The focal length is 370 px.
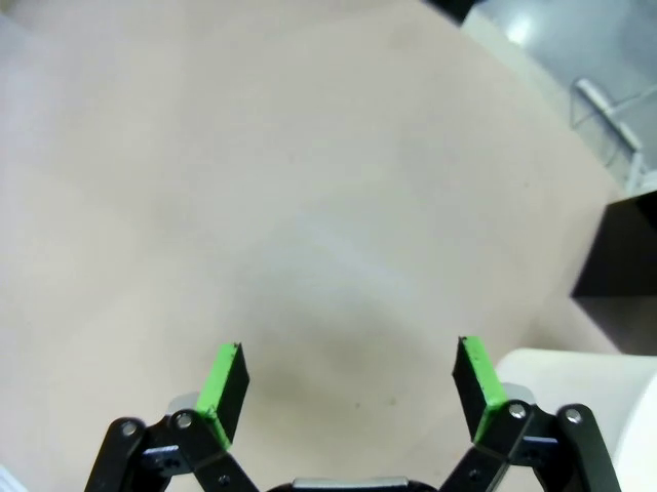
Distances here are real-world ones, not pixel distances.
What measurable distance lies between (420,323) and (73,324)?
270 millimetres

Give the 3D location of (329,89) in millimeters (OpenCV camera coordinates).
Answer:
(1, -132, 279)

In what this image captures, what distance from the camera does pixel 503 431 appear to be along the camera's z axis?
0.082 metres

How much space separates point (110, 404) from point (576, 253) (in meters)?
0.422

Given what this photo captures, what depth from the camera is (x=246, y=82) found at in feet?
0.891

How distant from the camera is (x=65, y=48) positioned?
0.254m

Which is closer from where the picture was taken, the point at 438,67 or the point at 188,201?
the point at 188,201

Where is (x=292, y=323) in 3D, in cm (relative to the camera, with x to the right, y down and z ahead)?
(-2.6, 4.8, 26.2)

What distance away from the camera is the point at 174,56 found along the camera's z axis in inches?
10.48

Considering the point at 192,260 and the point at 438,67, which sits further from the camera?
the point at 438,67

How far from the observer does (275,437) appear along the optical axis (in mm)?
254

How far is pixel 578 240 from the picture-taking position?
0.298 m

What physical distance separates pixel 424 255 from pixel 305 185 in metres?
0.104

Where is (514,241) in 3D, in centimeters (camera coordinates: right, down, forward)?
(15.7, -1.2, 28.8)

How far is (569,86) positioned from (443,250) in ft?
5.021

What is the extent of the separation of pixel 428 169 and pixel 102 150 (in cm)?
26.3

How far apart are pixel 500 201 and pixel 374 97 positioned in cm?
13.5

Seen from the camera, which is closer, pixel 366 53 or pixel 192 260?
pixel 192 260

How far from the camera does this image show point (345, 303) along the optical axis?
0.268 meters

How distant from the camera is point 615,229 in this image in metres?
0.278

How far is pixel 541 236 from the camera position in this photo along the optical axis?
0.959 feet
